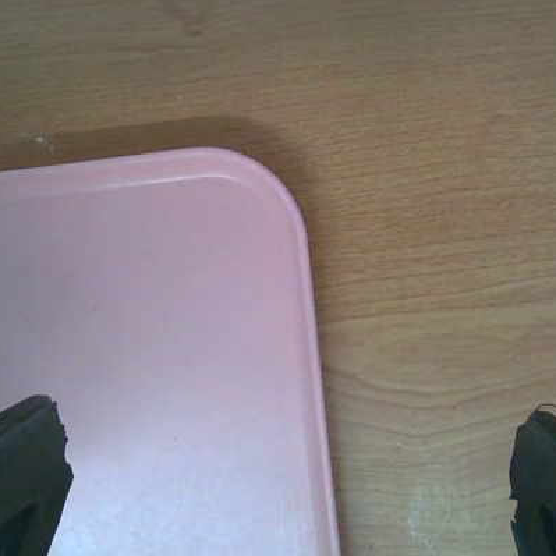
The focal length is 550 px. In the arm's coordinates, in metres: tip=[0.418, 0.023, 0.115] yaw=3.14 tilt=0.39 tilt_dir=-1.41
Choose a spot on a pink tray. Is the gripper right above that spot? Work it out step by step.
Pink tray: at (133, 289)
Where the gripper would land: (312, 325)
Gap right in the picture ≈ -0.065 m
Gap up in the picture ≈ 0.010 m
Picture right, in the arm's axes = (cos(yaw), sin(yaw)) = (cos(3.14), sin(3.14)) = (-1.000, 0.002)
Picture up, in the arm's axes = (-sin(yaw), cos(yaw)) = (-0.002, -1.000)
Move = gap right × picture right + gap up × picture up = -0.065 × (-1.000, 0.002) + 0.010 × (-0.002, -1.000) = (0.065, -0.010) m
Goal = tip + move = (0.418, 0.023) + (0.065, -0.010) = (0.483, 0.013) m
Length of the move = √(0.065² + (-0.010)²) = 0.066 m
Lined up (within 0.02 m)? 0.066 ≥ 0.02, so no
